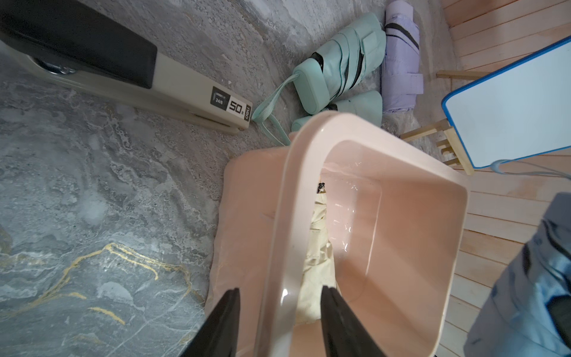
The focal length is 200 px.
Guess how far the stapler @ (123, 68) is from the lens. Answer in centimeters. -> 11.2 cm
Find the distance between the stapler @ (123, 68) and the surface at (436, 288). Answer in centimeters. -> 35.8 cm
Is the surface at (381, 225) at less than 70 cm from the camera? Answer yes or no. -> yes
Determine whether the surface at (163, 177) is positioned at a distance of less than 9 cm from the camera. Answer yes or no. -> no
